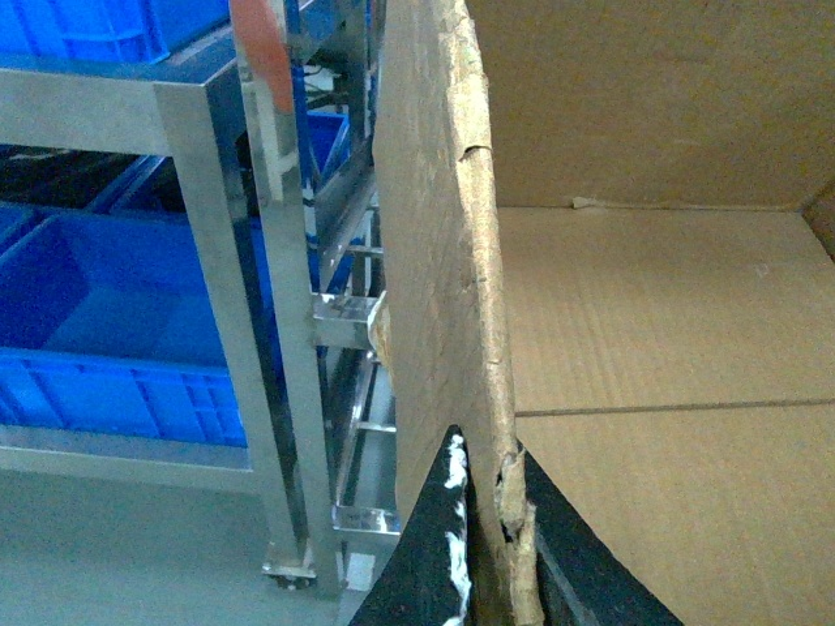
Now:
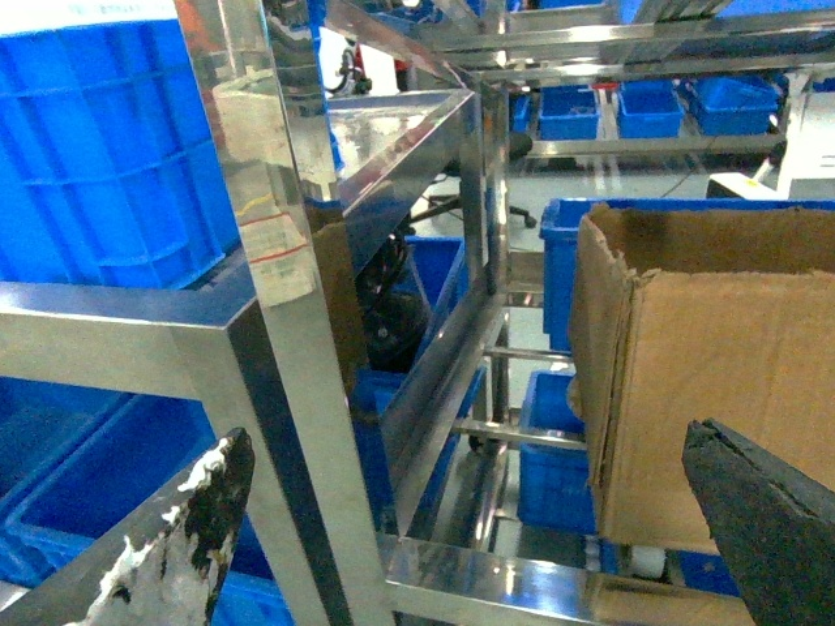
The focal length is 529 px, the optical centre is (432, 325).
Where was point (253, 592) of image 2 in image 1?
[185, 375]
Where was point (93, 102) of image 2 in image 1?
out of view
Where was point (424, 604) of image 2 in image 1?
[342, 333]
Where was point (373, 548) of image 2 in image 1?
[307, 288]
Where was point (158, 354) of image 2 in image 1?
[143, 107]
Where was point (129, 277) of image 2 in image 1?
[96, 54]
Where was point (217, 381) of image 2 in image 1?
[193, 133]
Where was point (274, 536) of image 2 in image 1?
[223, 287]
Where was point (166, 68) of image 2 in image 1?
out of view
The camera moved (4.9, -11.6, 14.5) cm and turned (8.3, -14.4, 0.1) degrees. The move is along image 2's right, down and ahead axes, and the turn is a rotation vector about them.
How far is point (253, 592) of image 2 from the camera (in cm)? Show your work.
Same point in image 1: (185, 375)
Lens distortion: small
Corrected for the turn = (185, 375) rotated by (-8.3, 14.4, -0.1) degrees = (329, 447)
Parallax in y = 447 − 592 = -145 px
Pixels from centre = 447 − 325 = 122 px
Depth = (focal length × move down − pixels from centre × move ahead) / parallax = (529 × (-11.6) − 122 × 14.5) / (-145) = (-6136.4 − 1769) / (-145) = -7905.4 / (-145) = 54.5 cm
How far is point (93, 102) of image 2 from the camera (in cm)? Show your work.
Same point in image 1: out of view, so can't triangulate
Depth ≈ 29.1 cm
